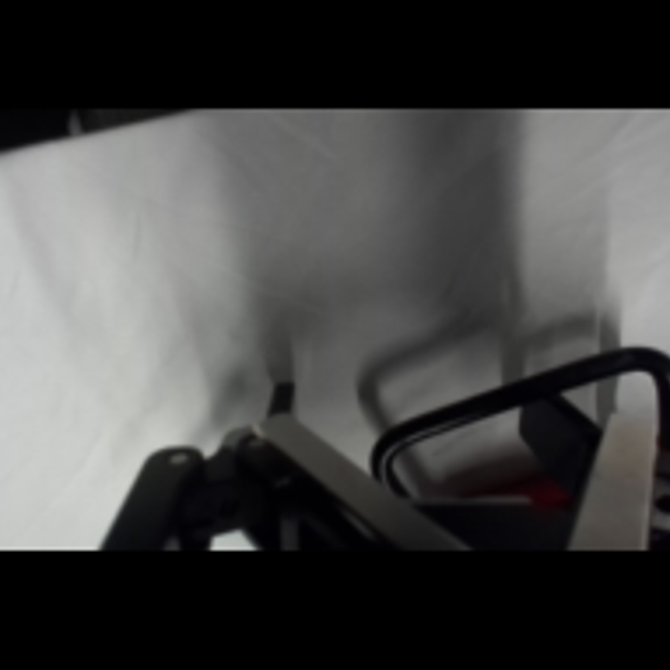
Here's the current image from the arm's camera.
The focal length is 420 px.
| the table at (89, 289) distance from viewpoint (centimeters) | 15.6 |
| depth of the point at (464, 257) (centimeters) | 15.5 |
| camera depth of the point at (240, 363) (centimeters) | 16.8 |
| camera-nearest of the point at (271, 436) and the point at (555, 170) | point at (271, 436) |
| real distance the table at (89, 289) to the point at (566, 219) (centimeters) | 17.5 |
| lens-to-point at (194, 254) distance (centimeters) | 15.2 |
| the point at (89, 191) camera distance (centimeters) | 14.4 |
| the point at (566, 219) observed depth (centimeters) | 15.2 |
